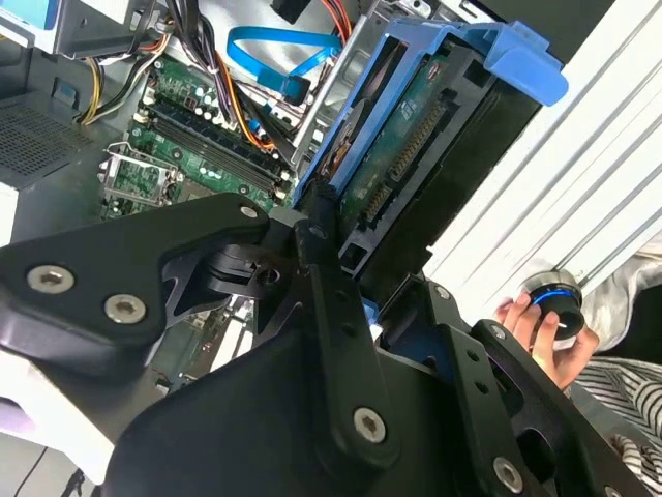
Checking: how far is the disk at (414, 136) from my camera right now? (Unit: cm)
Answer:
11.4 cm, roughly.
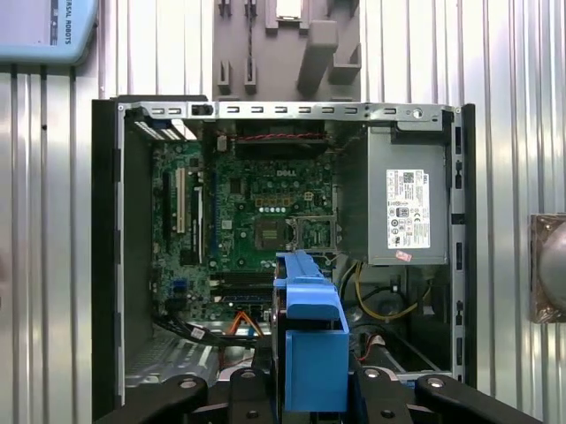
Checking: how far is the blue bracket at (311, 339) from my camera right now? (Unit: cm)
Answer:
11.4 cm, roughly.
